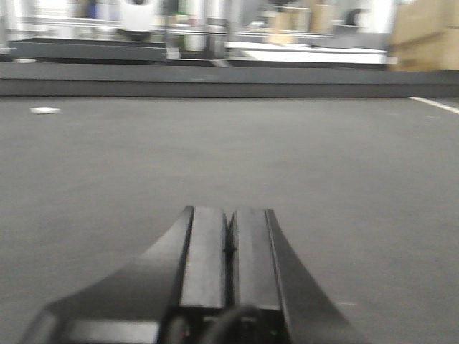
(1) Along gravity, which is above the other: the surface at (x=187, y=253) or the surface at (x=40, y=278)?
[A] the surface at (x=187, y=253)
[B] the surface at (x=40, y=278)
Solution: A
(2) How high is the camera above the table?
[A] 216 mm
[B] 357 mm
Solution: A
